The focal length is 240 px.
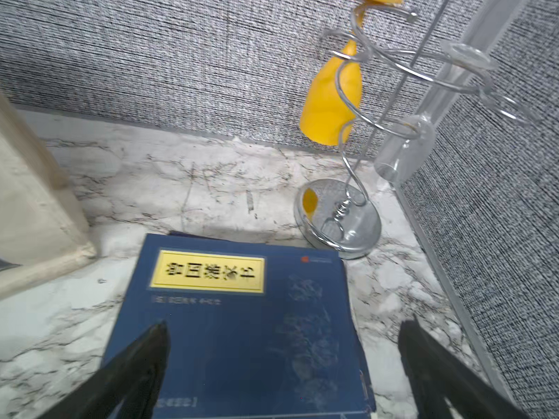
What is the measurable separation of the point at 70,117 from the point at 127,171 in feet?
0.571

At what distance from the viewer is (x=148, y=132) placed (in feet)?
1.478

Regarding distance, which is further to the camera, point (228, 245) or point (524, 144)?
point (524, 144)

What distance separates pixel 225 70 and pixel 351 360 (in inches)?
17.44

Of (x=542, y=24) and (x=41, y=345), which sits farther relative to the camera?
(x=542, y=24)

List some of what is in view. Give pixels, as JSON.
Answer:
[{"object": "wire glass rack", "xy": [339, 221]}, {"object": "clear glass", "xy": [404, 152]}, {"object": "yellow glass", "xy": [328, 102]}]

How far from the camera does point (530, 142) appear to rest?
0.337m

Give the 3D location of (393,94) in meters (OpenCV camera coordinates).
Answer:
(0.212, -0.199, 0.426)

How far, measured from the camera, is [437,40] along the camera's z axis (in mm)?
366

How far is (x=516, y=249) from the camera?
34.6 centimetres

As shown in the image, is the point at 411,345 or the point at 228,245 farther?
the point at 228,245

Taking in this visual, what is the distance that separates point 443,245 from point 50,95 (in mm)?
798

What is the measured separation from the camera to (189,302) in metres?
0.203

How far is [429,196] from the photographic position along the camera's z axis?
0.499m

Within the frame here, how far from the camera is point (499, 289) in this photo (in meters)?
0.361

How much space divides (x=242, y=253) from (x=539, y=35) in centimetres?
52.3

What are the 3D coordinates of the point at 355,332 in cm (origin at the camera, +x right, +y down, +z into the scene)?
(7.4, 11.2, 22.9)

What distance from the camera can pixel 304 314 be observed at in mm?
222
